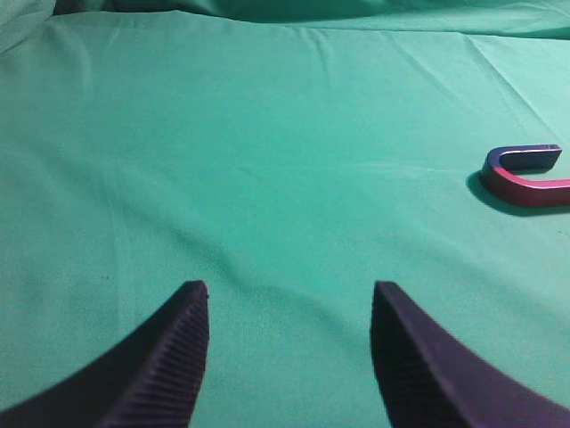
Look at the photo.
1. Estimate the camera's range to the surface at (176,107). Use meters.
0.403 m, roughly.
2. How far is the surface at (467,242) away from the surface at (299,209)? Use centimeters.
Approximately 11.2 cm.
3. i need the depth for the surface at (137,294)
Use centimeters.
The surface at (137,294) sits about 24.3 cm away.
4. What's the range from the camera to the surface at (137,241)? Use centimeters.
Estimated at 27.3 cm.
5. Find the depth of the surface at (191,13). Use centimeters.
About 58.7 cm.
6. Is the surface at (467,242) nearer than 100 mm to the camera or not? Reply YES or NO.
NO
